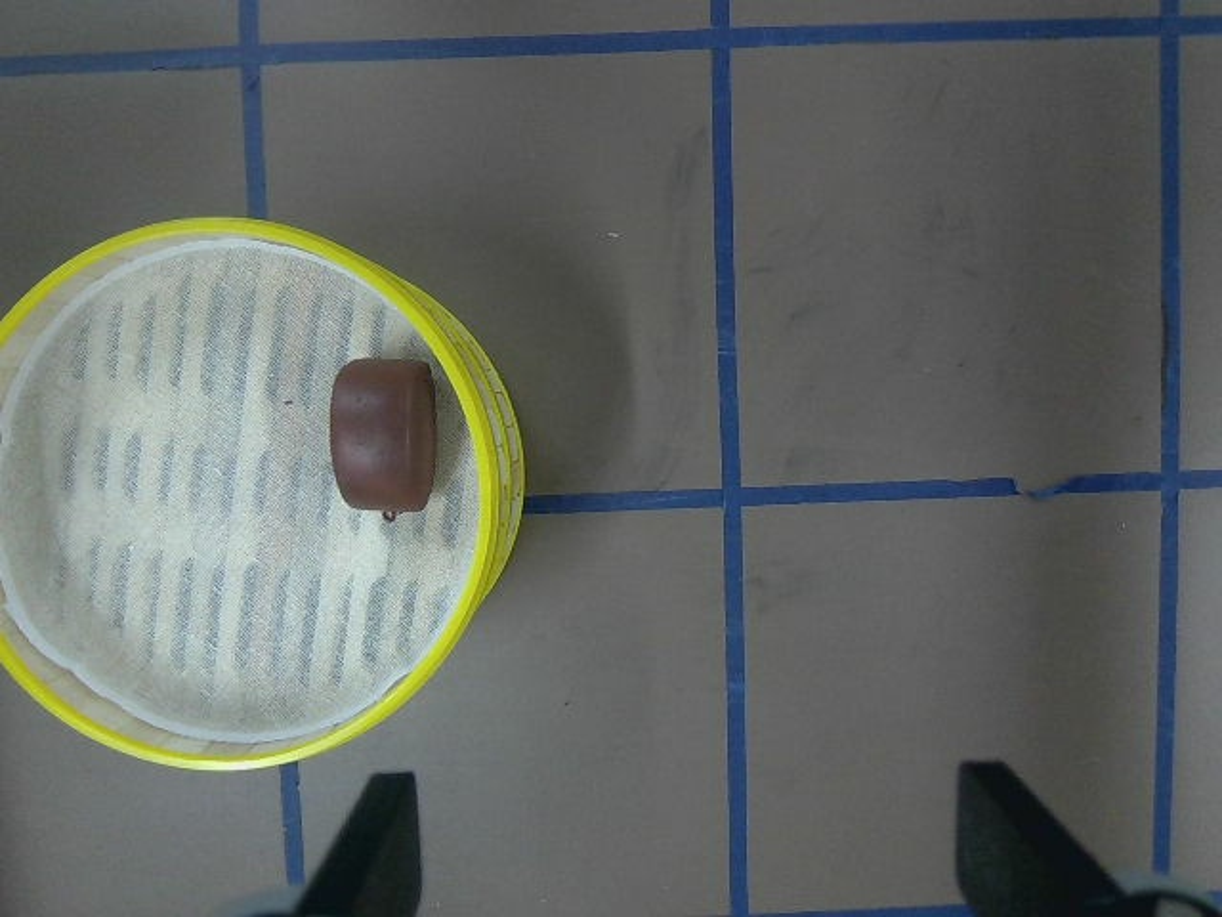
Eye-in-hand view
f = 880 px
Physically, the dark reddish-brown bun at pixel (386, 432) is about 6 centimeters in length.
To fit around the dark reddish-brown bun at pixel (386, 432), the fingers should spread 4 centimeters.
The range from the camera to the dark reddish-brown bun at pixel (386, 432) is 35 centimeters.
